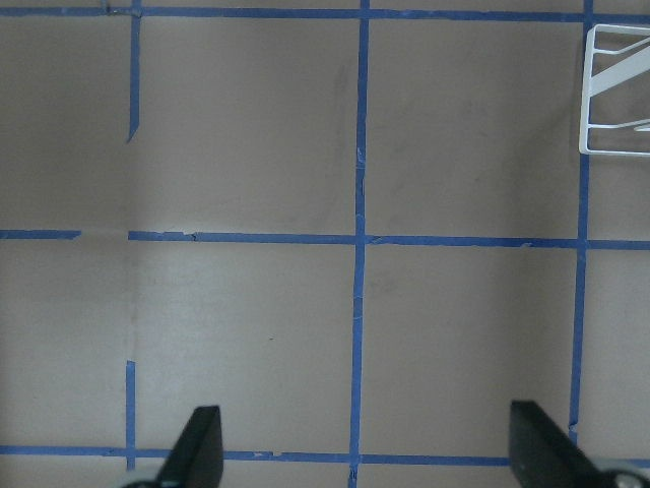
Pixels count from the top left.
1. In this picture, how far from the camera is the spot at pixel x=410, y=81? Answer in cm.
about 49.9 cm
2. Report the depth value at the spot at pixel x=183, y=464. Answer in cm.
about 11.3 cm
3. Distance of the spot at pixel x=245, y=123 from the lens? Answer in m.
about 0.503 m
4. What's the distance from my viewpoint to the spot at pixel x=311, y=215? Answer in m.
about 0.507 m
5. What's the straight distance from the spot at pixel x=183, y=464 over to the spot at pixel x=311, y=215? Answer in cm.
about 40.3 cm
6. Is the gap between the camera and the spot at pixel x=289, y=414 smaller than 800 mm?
yes
